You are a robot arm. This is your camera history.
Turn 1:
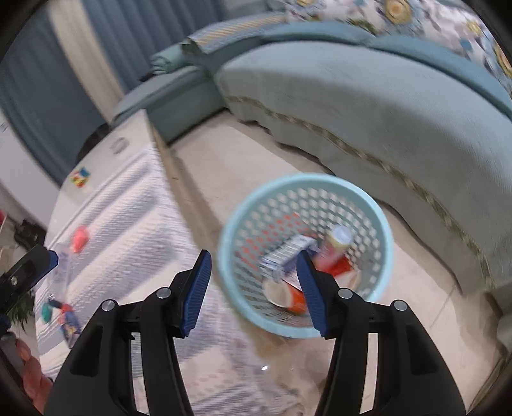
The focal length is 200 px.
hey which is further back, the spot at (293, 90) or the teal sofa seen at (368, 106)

The spot at (293, 90).

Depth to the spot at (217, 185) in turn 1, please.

Roughly 89.9 centimeters.

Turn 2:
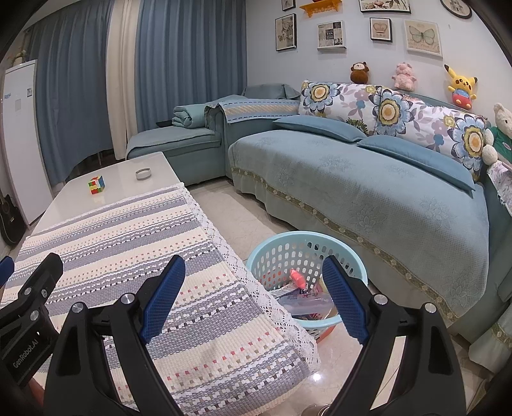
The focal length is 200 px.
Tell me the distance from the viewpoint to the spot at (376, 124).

Roughly 97.2 centimeters.

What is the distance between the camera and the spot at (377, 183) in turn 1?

Roughly 54.2 centimeters.

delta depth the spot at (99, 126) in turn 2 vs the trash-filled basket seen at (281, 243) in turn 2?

Roughly 115.5 centimeters.

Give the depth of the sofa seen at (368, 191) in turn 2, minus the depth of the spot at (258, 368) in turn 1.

44.9 centimeters.

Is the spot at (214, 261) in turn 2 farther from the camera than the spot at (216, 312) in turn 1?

Yes.

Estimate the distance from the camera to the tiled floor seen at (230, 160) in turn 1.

Roughly 98.1 centimeters.

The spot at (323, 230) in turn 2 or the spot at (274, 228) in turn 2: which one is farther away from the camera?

The spot at (274, 228) in turn 2.

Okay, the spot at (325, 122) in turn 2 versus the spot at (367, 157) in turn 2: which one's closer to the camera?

The spot at (367, 157) in turn 2.

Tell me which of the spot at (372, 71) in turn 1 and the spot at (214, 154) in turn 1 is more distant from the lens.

The spot at (214, 154) in turn 1.

